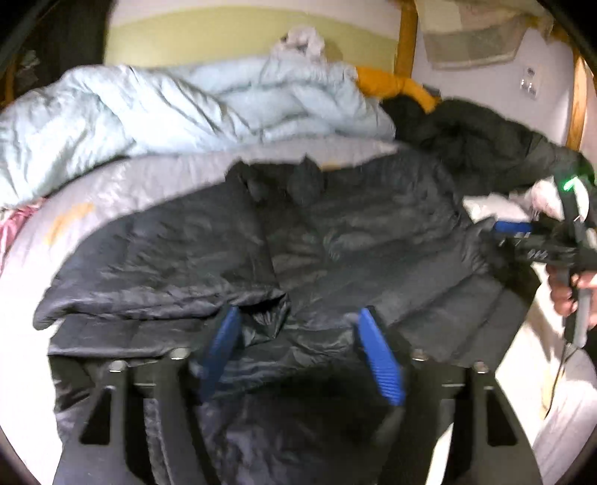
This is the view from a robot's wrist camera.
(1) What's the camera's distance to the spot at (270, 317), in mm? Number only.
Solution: 171
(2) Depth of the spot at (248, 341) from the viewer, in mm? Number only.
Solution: 154
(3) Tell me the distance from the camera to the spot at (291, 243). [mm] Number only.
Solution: 247
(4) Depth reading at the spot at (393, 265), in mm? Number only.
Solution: 224
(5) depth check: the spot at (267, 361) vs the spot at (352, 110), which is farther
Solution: spot at (352, 110)
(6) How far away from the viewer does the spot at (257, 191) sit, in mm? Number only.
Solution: 321
